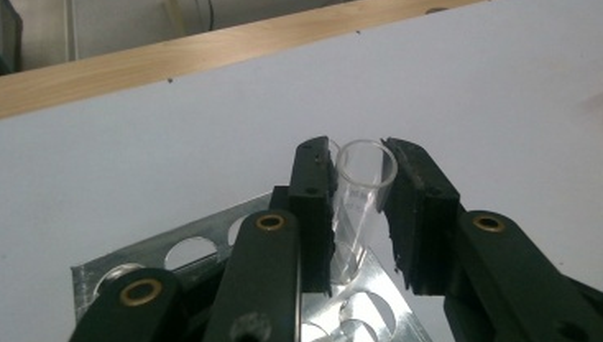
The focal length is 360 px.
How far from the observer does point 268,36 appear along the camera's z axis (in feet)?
1.344

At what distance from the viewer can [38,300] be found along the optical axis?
198 mm

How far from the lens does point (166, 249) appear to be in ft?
0.443

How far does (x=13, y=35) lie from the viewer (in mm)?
1459

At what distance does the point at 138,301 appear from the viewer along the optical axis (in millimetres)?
58

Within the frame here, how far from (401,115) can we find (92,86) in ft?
0.955

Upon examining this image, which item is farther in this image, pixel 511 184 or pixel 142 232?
pixel 511 184

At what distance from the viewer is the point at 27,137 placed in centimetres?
27.7

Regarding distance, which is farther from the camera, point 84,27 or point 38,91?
point 84,27

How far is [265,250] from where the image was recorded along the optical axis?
0.065 meters

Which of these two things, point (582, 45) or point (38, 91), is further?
point (582, 45)

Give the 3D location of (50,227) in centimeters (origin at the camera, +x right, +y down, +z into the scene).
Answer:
(-15.4, 3.5, 22.6)

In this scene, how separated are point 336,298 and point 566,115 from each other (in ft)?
0.961

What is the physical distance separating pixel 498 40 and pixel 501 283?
1.322ft

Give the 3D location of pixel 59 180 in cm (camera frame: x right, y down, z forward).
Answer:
(-16.4, 0.6, 25.1)

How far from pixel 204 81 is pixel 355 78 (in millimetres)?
137

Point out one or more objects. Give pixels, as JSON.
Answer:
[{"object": "clear tube", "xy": [360, 204]}]

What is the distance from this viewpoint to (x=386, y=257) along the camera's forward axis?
0.694 feet
